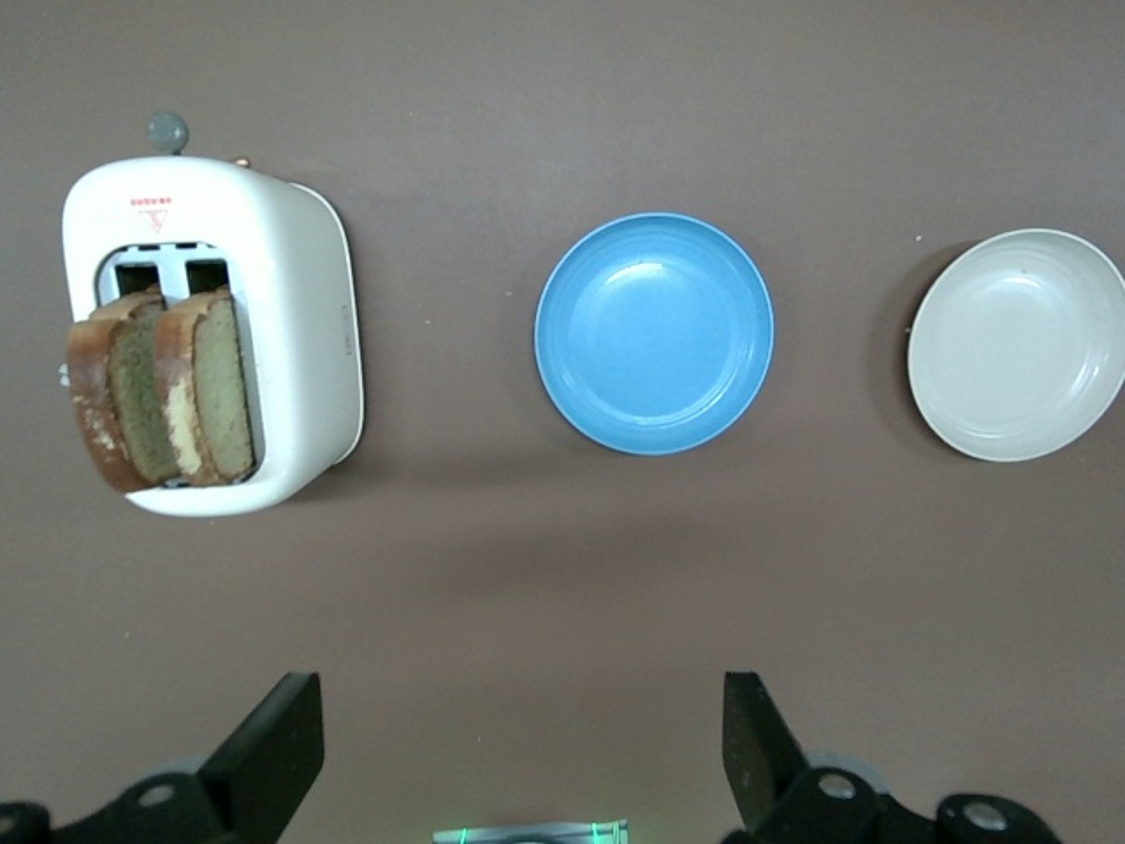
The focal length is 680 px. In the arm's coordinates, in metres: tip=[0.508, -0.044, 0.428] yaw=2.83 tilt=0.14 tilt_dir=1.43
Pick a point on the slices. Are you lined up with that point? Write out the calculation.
Slices: at (167, 392)
Where the gripper would land: (542, 386)
Error right in the picture ≈ -0.190 m
Error up in the picture ≈ 0.041 m
Picture right, in the arm's axes = (cos(yaw), sin(yaw)) = (cos(2.83), sin(2.83)) = (-0.952, 0.307)
Picture up, in the arm's axes = (-sin(yaw), cos(yaw)) = (-0.307, -0.952)
Move = error right · picture right + error up · picture up = -0.190 · (-0.952, 0.307) + 0.041 · (-0.307, -0.952) = (0.168, -0.097) m
New position = tip + move = (0.508, -0.044) + (0.168, -0.097) = (0.676, -0.141) m
Length of the move = √(0.168² + (-0.097)²) = 0.194 m
Lined up (within 0.02 m)? 0.194 ≥ 0.02, so no
